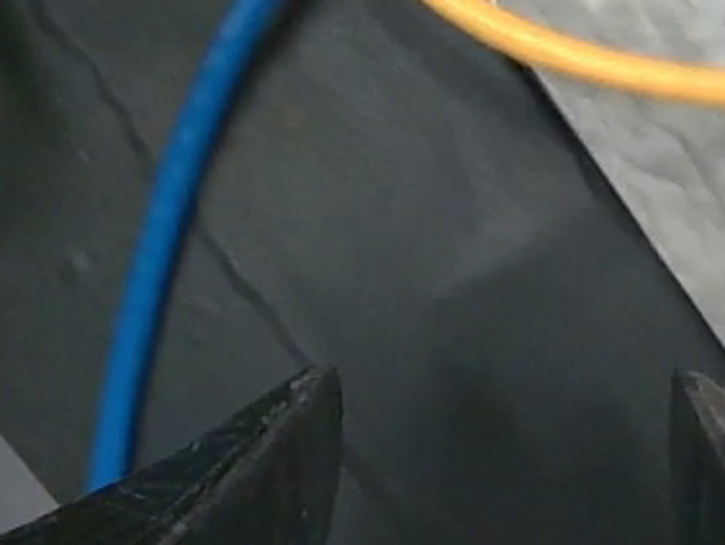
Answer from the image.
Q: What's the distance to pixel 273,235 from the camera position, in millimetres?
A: 194 mm
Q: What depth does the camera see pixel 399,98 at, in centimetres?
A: 18.9 cm
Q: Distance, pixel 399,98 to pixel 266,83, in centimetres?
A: 2.5 cm
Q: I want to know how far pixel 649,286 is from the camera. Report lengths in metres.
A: 0.187 m
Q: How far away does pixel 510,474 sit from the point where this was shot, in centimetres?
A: 19.2 cm
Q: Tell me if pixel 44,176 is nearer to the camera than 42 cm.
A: yes
